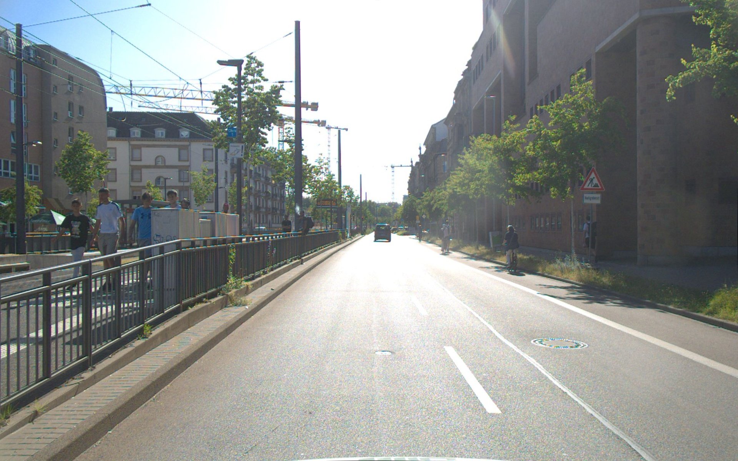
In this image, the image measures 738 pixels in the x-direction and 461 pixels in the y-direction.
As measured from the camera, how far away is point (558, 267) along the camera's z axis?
2069 cm

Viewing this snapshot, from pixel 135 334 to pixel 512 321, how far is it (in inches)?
250

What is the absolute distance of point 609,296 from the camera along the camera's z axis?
48.6ft

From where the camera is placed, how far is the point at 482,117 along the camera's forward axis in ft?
210

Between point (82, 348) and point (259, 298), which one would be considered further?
point (259, 298)

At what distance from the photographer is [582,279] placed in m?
18.2

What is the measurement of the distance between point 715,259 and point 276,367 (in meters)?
20.7

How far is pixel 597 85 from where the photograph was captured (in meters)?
26.4

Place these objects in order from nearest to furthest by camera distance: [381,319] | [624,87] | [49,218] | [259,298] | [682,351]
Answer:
1. [682,351]
2. [381,319]
3. [259,298]
4. [624,87]
5. [49,218]

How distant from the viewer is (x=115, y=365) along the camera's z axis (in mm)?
5980

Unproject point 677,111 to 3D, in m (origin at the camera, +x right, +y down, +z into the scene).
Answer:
(10.72, -3.87, 22.01)

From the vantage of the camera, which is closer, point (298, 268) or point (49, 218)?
point (298, 268)

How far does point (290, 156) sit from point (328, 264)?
6.41 m

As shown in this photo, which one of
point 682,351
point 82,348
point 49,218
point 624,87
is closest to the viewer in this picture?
point 82,348

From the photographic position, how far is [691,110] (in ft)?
83.6

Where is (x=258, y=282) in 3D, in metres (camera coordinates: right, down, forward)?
(-2.60, 1.19, 13.81)

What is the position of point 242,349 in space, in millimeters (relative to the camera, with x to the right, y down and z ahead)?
(-1690, 1485, 7909)

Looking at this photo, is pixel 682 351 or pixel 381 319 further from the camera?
pixel 381 319

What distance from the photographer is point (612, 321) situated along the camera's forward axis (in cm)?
1089

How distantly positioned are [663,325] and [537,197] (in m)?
21.5

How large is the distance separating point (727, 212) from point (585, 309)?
1539 centimetres

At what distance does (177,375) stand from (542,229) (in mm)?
31726

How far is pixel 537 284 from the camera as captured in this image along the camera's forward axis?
57.8ft
